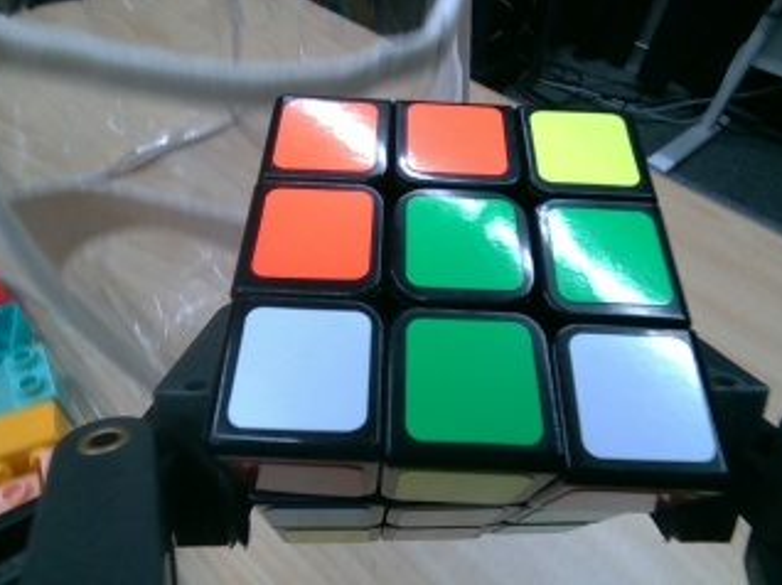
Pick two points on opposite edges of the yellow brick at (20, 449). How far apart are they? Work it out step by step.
True size: about 2.5 cm
Endpoints: (9, 413), (28, 471)
Apparent size = sqrt((28 - 9)^2 + (471 - 413)^2) = 61 px
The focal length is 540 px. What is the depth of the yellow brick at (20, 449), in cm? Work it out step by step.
Distance = focal length * true size / apparent size = 540 * 2.5 / 61 = 22.1 cm
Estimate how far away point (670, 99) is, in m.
1.972
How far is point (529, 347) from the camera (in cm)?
6.6
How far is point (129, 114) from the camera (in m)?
0.430
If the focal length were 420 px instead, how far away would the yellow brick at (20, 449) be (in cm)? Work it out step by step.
Distance = focal length * true size / apparent size = 420 * 2.5 / 61 = 17.2 cm
